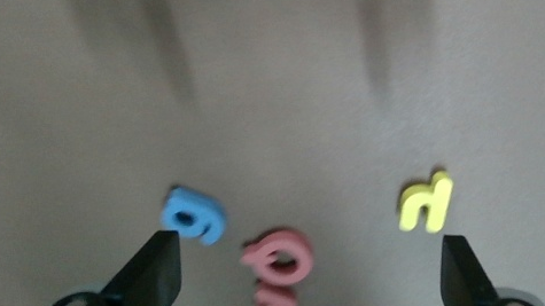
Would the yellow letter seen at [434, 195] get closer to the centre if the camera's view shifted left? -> no
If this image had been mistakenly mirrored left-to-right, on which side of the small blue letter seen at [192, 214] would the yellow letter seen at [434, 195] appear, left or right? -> left
